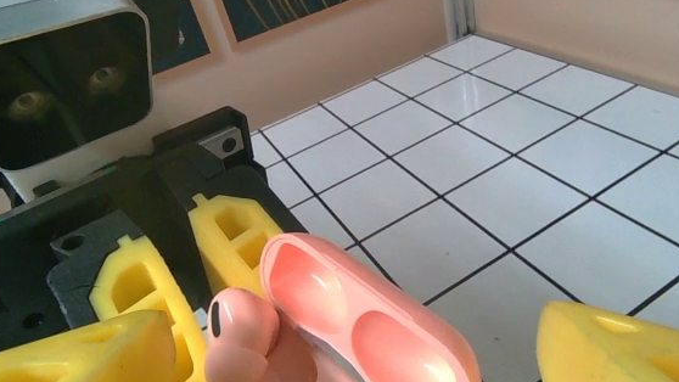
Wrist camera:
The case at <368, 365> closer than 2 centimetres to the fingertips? yes
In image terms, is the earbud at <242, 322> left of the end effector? yes
